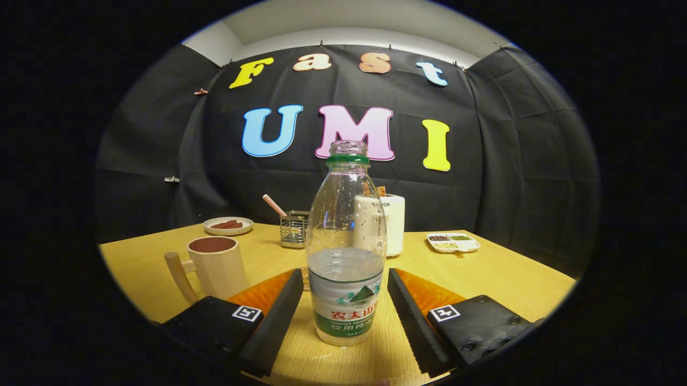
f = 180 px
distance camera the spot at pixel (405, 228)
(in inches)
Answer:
About 29.2 in.
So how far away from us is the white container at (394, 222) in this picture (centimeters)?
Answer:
About 37.8 cm.
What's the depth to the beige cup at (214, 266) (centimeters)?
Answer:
About 15.2 cm.
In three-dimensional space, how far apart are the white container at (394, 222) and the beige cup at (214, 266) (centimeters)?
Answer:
About 34.9 cm.
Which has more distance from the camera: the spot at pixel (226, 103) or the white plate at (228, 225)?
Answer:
The spot at pixel (226, 103).
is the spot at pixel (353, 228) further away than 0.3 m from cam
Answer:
No.
